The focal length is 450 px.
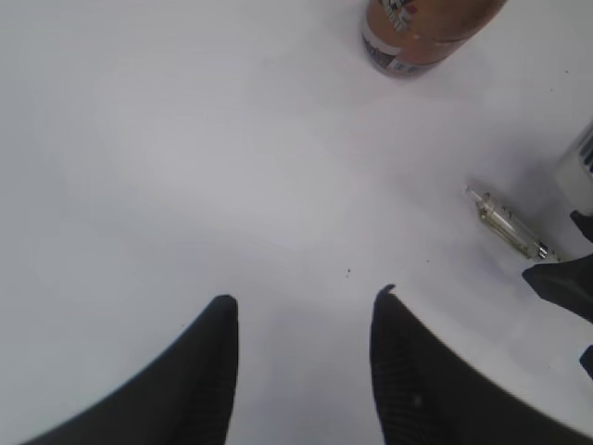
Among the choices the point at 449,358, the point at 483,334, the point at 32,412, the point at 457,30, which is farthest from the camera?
the point at 483,334

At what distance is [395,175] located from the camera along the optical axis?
0.28 metres

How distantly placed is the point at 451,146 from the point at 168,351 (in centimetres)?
24.4

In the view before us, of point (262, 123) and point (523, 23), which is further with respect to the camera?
point (523, 23)

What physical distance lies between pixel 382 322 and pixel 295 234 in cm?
17.1

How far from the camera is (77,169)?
0.858ft

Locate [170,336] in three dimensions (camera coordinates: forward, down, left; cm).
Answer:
(26.3, 7.4, 7.3)

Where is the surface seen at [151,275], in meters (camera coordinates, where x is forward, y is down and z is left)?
(0.263, 0.039, 0.084)

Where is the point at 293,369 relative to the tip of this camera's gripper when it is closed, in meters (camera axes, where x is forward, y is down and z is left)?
(0.150, 0.064, 0.004)

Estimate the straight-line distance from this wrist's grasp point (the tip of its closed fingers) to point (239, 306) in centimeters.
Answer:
15.4

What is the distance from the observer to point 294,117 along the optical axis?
27.7cm

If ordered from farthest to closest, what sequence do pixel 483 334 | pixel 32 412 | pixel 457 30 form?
1. pixel 483 334
2. pixel 32 412
3. pixel 457 30

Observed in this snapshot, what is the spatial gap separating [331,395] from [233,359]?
7.14 inches

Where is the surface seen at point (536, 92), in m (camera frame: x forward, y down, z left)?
(0.297, -0.074, -0.155)

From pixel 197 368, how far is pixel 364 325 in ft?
0.68

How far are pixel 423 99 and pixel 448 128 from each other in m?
0.02

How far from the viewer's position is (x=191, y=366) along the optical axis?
83 mm

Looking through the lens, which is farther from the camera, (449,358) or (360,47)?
(360,47)

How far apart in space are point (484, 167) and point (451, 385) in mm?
239

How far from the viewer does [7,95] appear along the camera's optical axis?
10.19 inches

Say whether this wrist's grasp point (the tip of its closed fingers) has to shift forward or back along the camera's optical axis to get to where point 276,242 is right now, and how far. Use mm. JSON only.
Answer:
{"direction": "forward", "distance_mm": 152}

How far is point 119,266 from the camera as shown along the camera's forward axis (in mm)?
262

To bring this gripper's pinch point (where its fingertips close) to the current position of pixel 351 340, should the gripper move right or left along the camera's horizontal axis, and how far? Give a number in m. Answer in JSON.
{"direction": "right", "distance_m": 0.031}

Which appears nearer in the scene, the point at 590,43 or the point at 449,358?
the point at 449,358

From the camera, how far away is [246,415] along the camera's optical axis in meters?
0.27

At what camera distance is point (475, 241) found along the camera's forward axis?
288 millimetres

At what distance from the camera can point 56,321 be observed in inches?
10.10
